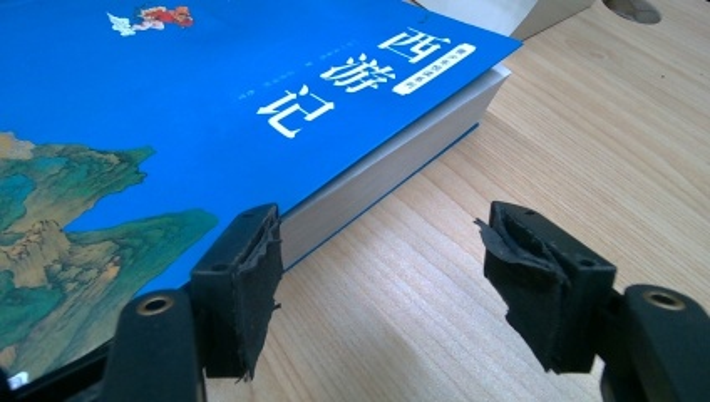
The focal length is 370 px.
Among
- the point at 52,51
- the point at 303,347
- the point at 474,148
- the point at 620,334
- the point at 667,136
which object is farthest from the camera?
the point at 667,136

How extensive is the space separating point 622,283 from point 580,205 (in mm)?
40

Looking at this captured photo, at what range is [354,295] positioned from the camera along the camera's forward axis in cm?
13.8

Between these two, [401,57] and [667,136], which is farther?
[667,136]

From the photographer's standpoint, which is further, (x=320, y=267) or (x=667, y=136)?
(x=667, y=136)

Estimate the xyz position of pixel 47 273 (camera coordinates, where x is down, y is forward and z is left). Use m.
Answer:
(0.019, 0.095, 0.081)

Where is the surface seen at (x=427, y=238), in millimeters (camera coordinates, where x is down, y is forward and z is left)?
(16, 155, -31)

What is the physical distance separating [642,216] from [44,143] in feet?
0.826

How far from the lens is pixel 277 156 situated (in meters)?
0.121

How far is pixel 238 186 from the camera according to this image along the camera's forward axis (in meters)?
0.114

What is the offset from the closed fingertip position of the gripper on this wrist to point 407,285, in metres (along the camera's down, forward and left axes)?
(0.027, 0.030, -0.012)

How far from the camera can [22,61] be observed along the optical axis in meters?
0.141

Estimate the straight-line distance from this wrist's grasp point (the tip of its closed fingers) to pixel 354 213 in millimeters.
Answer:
38

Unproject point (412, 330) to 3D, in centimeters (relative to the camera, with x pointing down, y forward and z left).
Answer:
(4.8, 13.3, -2.1)

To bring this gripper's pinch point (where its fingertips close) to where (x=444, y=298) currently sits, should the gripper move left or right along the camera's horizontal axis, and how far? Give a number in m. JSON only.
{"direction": "right", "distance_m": 0.026}

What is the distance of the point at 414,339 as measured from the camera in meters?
0.132

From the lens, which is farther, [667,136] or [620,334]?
[667,136]

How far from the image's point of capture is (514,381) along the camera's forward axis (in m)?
0.128

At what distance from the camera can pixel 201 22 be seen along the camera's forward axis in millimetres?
165

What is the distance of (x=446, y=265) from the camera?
0.150 metres

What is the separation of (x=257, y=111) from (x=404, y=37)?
7.9 cm

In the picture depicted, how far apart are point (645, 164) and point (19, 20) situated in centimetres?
31.0

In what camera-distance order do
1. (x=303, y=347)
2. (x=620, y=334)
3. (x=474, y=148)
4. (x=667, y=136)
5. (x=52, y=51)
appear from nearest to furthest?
(x=620, y=334), (x=303, y=347), (x=52, y=51), (x=474, y=148), (x=667, y=136)

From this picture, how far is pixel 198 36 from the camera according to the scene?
159mm

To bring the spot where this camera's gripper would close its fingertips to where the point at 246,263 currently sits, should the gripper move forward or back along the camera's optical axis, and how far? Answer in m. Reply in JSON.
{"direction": "back", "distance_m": 0.042}

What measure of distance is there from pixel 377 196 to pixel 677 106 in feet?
0.714

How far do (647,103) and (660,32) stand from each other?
10.3cm
